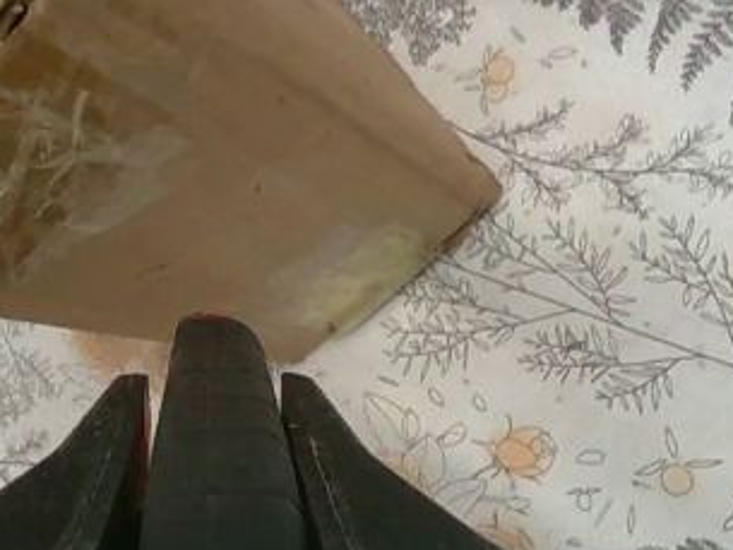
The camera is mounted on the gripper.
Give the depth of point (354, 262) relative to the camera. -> About 0.307 m
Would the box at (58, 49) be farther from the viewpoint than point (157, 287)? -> No
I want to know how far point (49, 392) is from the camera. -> About 0.407 m
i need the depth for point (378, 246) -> About 0.306 m
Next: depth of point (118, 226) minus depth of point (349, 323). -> About -0.135 m
